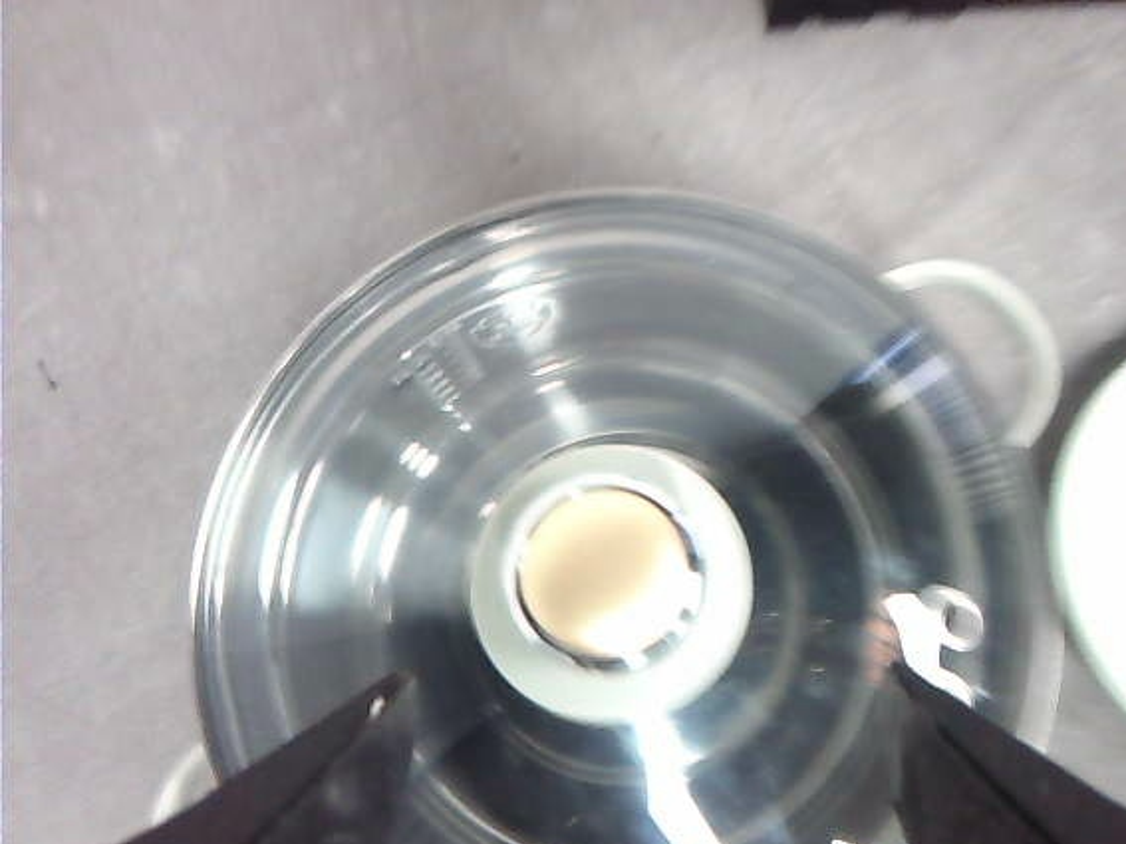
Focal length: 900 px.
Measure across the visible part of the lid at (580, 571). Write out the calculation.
Actual size ~ 24.1 cm
Edge pixels: (195, 571), (1041, 571)
Apparent size = 1041 - 195 = 846 px
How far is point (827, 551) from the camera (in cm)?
35.7
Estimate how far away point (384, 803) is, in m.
0.111
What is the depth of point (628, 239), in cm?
28.1
